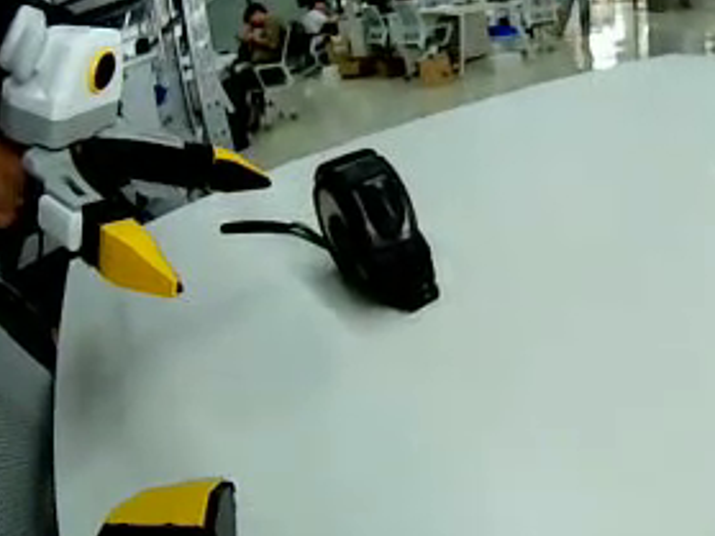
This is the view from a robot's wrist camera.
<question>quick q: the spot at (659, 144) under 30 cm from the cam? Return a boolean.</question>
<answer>False</answer>
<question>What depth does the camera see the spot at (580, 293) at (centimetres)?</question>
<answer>29.8 cm</answer>
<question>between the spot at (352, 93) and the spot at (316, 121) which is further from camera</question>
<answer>The spot at (352, 93)</answer>
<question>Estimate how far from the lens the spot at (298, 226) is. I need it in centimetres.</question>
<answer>48.8 cm</answer>
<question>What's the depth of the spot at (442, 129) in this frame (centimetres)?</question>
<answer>67.9 cm</answer>
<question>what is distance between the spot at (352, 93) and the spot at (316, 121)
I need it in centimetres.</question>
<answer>85.8 cm</answer>
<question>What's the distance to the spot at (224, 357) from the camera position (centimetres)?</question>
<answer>33.9 cm</answer>
